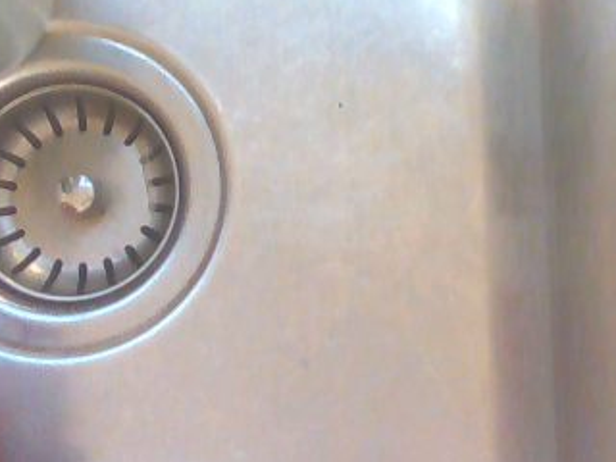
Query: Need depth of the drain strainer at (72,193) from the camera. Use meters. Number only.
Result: 0.409
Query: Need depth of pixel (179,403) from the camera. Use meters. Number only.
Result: 0.407
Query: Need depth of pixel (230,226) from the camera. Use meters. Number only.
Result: 0.407
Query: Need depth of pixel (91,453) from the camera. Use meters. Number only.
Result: 0.407
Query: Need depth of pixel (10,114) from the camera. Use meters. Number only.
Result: 0.407
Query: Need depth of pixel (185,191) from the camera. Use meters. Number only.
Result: 0.407
